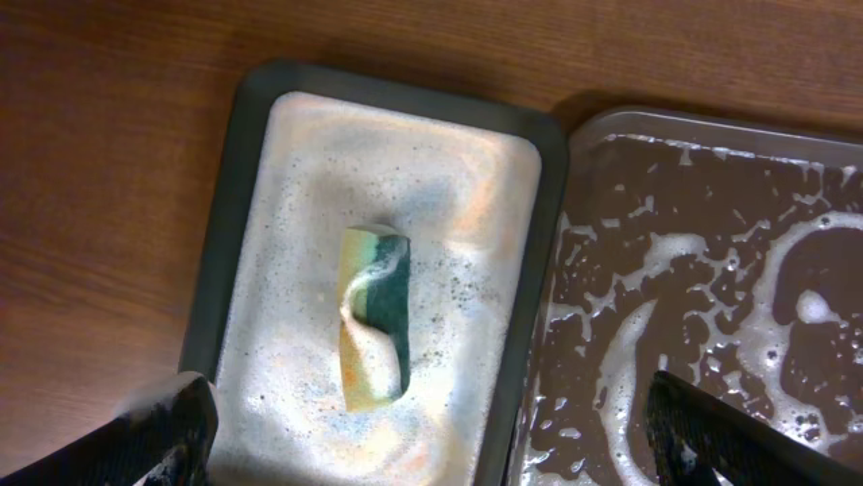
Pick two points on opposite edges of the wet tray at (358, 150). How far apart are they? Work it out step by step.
True span ~ 19.6 cm
Opposite edges: (202, 262), (530, 329)
Apparent span = sqrt((530 - 202)**2 + (329 - 262)**2) = 335 px
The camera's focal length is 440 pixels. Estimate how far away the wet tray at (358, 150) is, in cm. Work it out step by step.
Distance from the camera = focal length * true span / apparent span = 440 * 19.6 / 335 = 25.7 cm
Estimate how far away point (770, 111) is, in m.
0.28
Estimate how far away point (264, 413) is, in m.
0.28
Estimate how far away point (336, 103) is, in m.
0.28
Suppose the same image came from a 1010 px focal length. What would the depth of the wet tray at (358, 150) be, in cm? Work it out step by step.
Distance from the camera = focal length * true span / apparent span = 1010 * 19.6 / 335 = 59.1 cm
